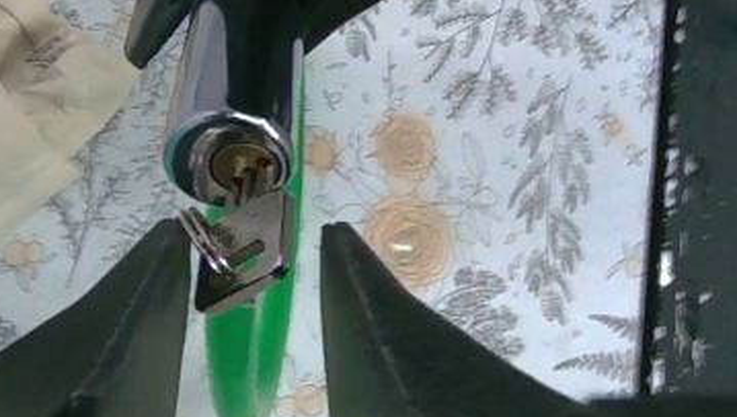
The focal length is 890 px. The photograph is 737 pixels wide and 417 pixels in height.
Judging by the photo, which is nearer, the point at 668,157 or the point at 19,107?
the point at 19,107

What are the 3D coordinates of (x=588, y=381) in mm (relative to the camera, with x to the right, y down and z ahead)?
(93, 73, 402)

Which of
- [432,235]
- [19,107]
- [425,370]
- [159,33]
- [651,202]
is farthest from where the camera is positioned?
[651,202]

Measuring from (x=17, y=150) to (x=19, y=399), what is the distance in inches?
10.54

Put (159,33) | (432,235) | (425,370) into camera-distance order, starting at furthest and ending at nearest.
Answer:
(432,235) → (159,33) → (425,370)

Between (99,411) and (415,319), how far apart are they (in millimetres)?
41

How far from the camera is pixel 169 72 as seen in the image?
1.221ft

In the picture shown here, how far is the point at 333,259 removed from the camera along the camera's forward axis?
12.3cm

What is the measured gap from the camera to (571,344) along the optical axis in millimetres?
401

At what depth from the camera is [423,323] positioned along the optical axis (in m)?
0.101

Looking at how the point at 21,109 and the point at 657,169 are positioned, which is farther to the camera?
the point at 657,169

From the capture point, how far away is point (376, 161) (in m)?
0.389

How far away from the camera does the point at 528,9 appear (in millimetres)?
412

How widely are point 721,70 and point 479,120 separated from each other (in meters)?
0.121

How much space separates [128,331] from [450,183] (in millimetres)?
310

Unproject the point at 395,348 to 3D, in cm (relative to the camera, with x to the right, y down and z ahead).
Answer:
(0.2, 1.4, 9.2)

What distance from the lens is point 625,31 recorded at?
421 mm

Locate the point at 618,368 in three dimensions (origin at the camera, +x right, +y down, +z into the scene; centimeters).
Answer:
(10.7, 6.8, 40.5)

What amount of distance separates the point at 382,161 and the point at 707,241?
0.152 meters

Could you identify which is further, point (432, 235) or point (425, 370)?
point (432, 235)

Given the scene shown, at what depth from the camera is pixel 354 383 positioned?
0.310 feet

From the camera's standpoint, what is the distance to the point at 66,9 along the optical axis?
36.5cm
